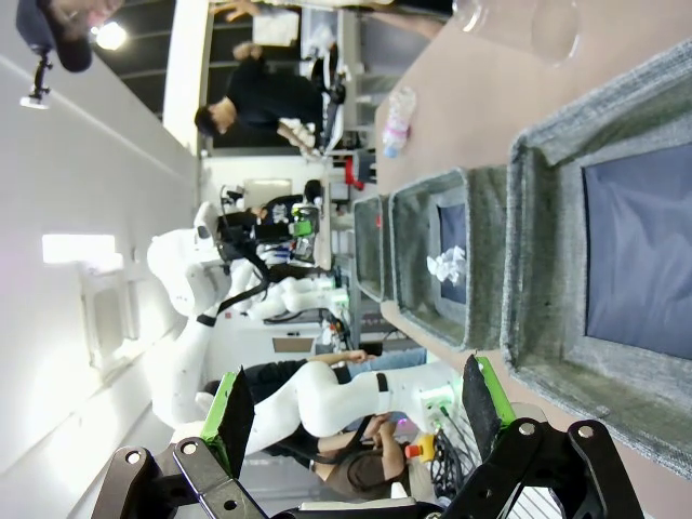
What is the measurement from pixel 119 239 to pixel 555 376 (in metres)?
3.551

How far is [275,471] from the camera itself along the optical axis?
3.881 meters

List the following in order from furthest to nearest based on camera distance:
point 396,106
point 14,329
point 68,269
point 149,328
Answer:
1. point 149,328
2. point 68,269
3. point 14,329
4. point 396,106

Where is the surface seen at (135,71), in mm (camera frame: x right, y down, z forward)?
(-2971, -2820, 4583)

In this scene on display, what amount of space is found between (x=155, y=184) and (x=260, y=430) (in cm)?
390.8

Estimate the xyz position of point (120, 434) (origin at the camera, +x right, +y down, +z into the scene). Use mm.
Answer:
(-1760, 1290, 2576)

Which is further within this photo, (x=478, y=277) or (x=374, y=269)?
(x=374, y=269)

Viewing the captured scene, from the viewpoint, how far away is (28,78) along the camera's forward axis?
1522 mm

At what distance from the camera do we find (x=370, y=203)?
40.35 inches

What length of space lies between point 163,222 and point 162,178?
1.695ft

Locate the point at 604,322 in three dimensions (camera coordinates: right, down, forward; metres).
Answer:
(0.229, 0.046, 0.293)

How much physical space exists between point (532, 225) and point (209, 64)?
6127 millimetres

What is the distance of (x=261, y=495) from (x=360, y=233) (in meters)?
3.710

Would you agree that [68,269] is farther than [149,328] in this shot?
No

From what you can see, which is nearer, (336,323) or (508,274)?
(508,274)

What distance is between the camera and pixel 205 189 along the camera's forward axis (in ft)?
18.080

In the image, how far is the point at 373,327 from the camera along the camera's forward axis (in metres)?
2.419

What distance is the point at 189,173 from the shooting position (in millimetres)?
5370

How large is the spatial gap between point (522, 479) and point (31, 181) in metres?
2.630

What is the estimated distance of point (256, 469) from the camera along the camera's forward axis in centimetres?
381.7

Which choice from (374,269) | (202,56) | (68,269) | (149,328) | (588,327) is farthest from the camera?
(202,56)

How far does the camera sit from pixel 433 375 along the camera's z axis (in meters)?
0.976

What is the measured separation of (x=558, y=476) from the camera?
0.274ft
